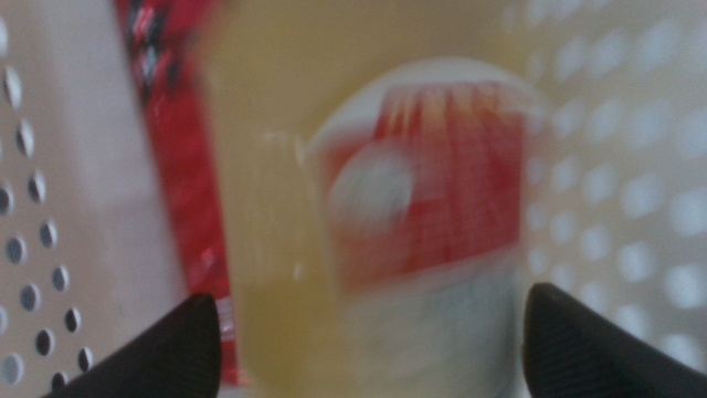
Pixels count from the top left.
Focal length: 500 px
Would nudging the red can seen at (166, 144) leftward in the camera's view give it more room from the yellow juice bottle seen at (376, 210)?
yes
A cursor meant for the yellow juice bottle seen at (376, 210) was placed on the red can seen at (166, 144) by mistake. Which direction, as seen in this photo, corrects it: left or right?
right
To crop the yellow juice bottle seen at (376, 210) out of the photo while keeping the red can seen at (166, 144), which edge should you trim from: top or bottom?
bottom
